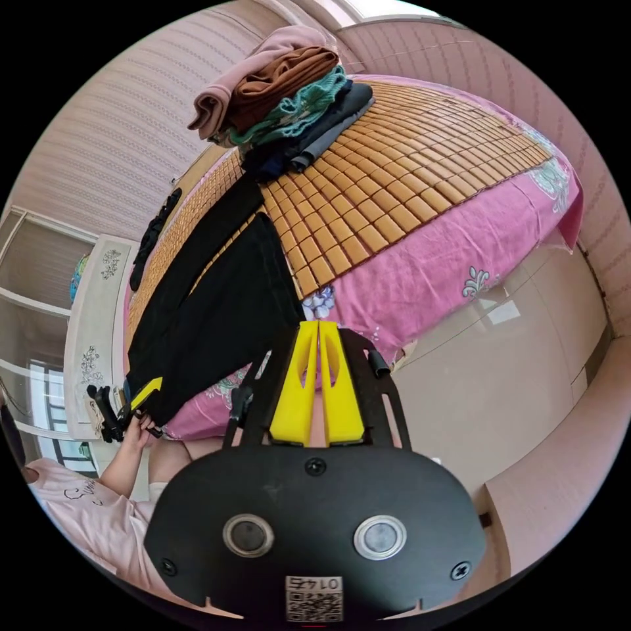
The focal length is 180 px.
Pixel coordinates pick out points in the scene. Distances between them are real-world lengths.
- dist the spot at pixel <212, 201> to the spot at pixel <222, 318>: 49 cm.
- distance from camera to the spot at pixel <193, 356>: 38 cm.
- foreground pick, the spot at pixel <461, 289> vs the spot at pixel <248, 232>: The spot at pixel <461, 289>.
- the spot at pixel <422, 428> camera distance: 64 cm.
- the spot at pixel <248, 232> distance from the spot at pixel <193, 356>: 31 cm.
